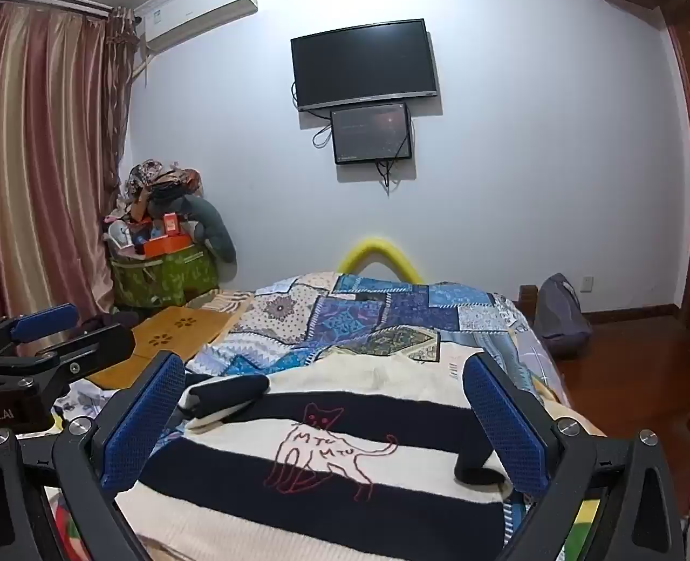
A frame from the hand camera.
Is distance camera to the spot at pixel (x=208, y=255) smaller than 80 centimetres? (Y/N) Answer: N.
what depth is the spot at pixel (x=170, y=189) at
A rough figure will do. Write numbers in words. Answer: One hundred sixty-nine centimetres.
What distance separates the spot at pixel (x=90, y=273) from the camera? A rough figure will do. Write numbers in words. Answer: One hundred fifty-six centimetres.
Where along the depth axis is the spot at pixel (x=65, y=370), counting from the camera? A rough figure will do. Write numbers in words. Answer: Ten centimetres.
